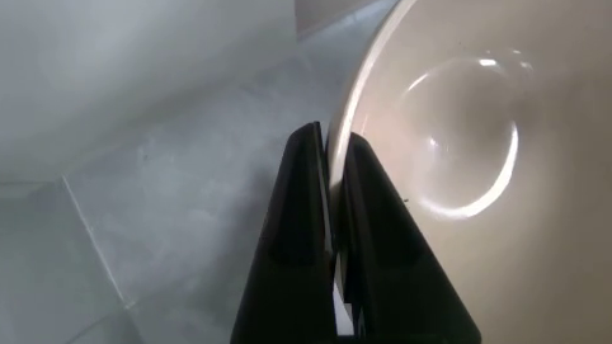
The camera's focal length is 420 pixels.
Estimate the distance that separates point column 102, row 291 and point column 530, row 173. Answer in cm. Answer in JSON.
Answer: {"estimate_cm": 67.4}
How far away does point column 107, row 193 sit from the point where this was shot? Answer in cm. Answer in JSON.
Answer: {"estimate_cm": 68.8}
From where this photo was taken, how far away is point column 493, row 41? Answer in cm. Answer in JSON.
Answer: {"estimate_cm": 15.4}
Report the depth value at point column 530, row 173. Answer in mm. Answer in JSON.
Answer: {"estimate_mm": 170}
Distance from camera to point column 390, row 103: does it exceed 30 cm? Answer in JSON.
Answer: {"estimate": false}
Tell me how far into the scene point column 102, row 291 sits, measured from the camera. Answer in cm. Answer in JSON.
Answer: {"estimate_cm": 66.2}
